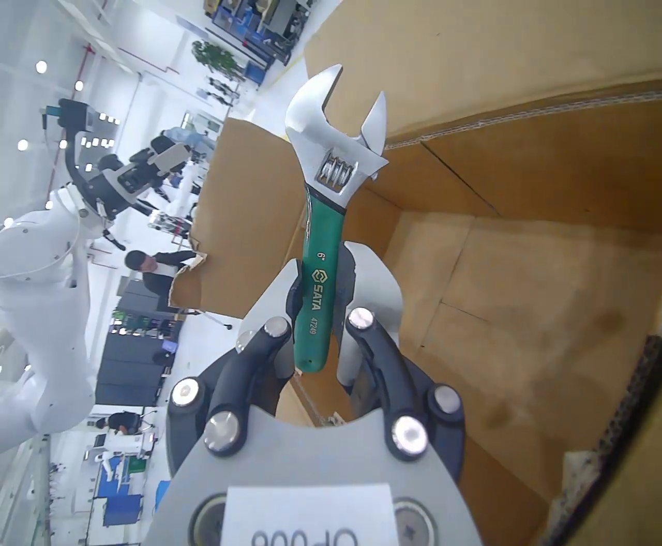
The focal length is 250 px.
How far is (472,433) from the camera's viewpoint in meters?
0.222

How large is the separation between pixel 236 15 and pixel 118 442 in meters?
7.538

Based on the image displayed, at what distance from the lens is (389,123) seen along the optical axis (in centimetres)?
18.9

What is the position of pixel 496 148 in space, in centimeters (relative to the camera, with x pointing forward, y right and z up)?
(13.9, 10.2, 6.7)

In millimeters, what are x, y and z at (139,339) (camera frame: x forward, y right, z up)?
(4154, -3144, -1324)

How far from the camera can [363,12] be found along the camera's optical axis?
17.2 centimetres

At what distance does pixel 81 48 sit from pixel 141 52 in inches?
48.93

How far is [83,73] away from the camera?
459.5 centimetres

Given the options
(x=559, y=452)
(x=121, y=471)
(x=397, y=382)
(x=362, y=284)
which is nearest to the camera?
(x=397, y=382)

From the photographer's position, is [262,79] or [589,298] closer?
[589,298]

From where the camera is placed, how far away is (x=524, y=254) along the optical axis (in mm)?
226

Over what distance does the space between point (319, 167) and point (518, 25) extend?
108mm

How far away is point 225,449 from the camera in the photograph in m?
0.052

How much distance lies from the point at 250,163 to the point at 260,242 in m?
0.096

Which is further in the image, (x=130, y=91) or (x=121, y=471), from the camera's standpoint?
(x=130, y=91)

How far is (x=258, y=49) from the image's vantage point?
4071 mm

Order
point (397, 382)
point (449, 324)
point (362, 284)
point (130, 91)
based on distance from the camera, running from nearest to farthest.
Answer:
point (397, 382)
point (362, 284)
point (449, 324)
point (130, 91)

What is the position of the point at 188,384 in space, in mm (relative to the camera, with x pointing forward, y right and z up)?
(69, -38, -35)

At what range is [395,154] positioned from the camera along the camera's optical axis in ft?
0.721

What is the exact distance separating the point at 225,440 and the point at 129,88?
7.544m

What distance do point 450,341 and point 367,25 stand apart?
297 millimetres

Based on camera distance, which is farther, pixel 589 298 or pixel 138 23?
pixel 138 23

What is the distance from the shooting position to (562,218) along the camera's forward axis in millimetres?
176
